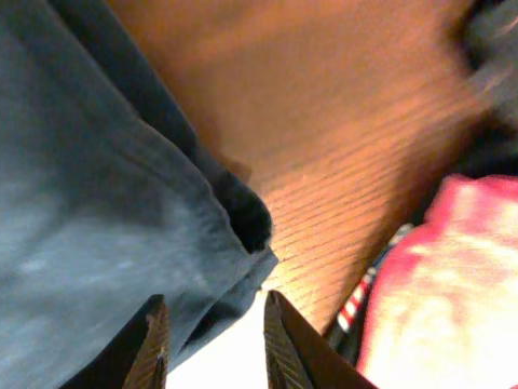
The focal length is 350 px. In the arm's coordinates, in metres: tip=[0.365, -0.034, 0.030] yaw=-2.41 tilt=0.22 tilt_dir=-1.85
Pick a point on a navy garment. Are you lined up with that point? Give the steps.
Navy garment: at (59, 211)
Where the gripper would land: (192, 250)
Error right in the picture ≈ -0.046 m
Error up in the picture ≈ 0.019 m
Picture right, in the arm's axes = (cos(yaw), sin(yaw)) = (cos(-2.41), sin(-2.41)) = (-0.744, -0.668)
Picture up, in the arm's axes = (-sin(yaw), cos(yaw)) = (0.668, -0.744)
Move = error right × picture right + error up × picture up = -0.046 × (-0.744, -0.668) + 0.019 × (0.668, -0.744) = (0.047, 0.017) m
Target = tip + move = (0.365, -0.034) + (0.047, 0.017) = (0.412, -0.017) m
Distance to move = √(0.047² + 0.017²) = 0.050 m
Lined up (within 0.02 m)? 0.050 ≥ 0.02, so no
